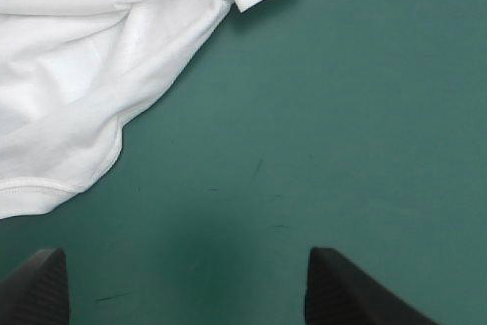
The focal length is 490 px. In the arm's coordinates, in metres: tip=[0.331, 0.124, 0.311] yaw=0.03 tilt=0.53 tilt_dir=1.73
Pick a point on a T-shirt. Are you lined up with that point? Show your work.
T-shirt: at (13, 53)
Where the gripper would land: (201, 253)
Offset right in the picture ≈ -0.145 m
Offset up in the picture ≈ 0.146 m
Picture right, in the arm's axes = (cos(yaw), sin(yaw)) = (cos(0.03), sin(0.03)) = (1.000, 0.030)
Picture up, in the arm's axes = (-sin(yaw), cos(yaw)) = (-0.030, 1.000)
Move = offset right × picture right + offset up × picture up = -0.145 × (1.000, 0.030) + 0.146 × (-0.030, 1.000) = (-0.149, 0.142) m
Goal = tip + move = (0.331, 0.124) + (-0.149, 0.142) = (0.182, 0.266) m
Length of the move = √((-0.149)² + 0.142²) = 0.206 m
Lined up (within 0.02 m)? 0.206 ≥ 0.02, so no
